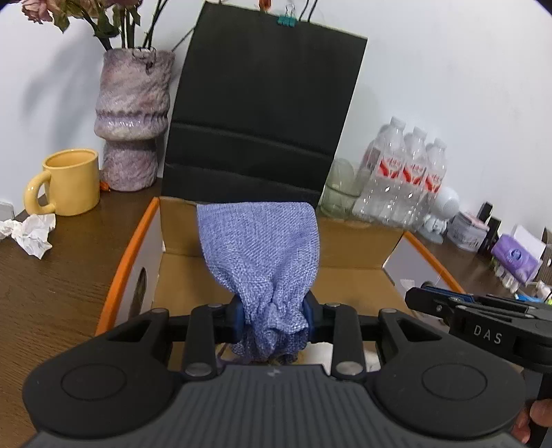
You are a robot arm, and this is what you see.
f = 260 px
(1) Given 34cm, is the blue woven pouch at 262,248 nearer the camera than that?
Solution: Yes.
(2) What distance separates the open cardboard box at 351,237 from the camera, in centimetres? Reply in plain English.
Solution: In this image, the depth of the open cardboard box at 351,237 is roughly 32.4cm.
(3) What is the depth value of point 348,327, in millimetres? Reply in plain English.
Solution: Point 348,327 has a depth from the camera of 84mm.
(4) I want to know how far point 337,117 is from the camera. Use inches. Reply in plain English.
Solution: The range from the camera to point 337,117 is 13.7in.
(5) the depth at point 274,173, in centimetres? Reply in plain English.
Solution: From the lens, point 274,173 is about 39.1cm away.
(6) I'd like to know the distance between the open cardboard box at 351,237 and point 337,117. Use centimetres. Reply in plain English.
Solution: The distance separating the open cardboard box at 351,237 and point 337,117 is roughly 17.9cm.
